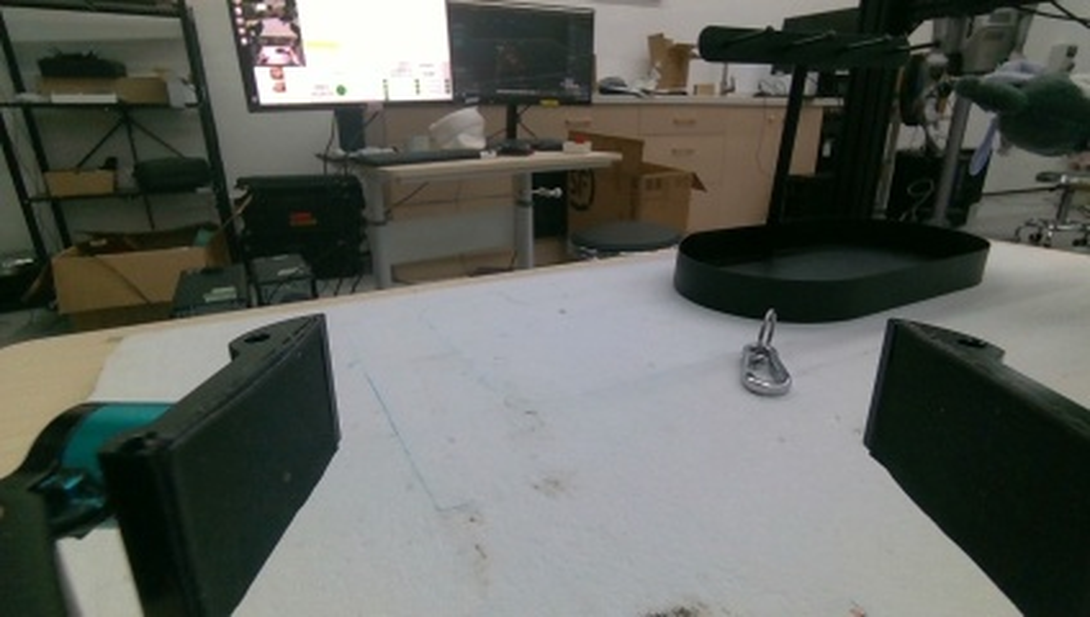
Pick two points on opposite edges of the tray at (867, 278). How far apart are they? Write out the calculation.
Real size ≈ 24.9 cm
Edge pixels: (674, 272), (980, 272)
Apparent size = 980 - 674 = 306 px
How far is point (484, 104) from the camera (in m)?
1.925
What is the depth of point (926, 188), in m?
3.227
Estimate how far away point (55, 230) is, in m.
2.547
